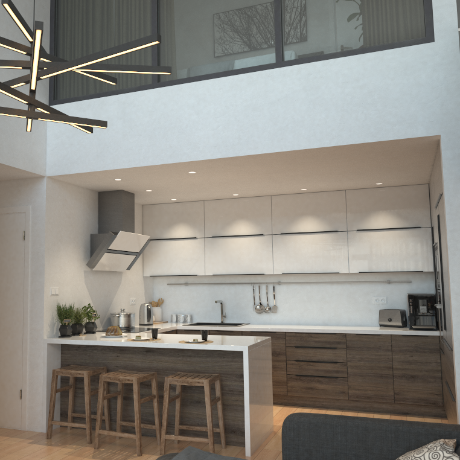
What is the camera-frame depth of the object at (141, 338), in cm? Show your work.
Edges: (131, 339), (150, 339)
Physical span parallel to the image plane ≈ 17.6 cm
Span in pixels = 150 - 131 = 19 px
Focal length ≈ 540 px
Depth = focal length × physical span / span in pixels = 540 × 17.6 / 19 = 500.2 cm
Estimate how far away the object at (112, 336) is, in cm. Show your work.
Edges: (100, 336), (127, 336)
Physical span parallel to the image plane ≈ 26.2 cm
Span in pixels = 127 - 100 = 27 px
Depth = focal length × physical span / span in pixels = 540 × 26.2 / 27 = 524.0 cm
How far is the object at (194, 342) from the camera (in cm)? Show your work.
Edges: (178, 342), (213, 342)
Physical span parallel to the image plane ≈ 29.6 cm
Span in pixels = 213 - 178 = 35 px
Depth = focal length × physical span / span in pixels = 540 × 29.6 / 35 = 456.7 cm
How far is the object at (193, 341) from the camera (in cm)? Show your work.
Edges: (183, 341), (207, 341)
Physical span parallel to the image plane ≈ 20.3 cm
Span in pixels = 207 - 183 = 24 px
Depth = focal length × physical span / span in pixels = 540 × 20.3 / 24 = 456.8 cm
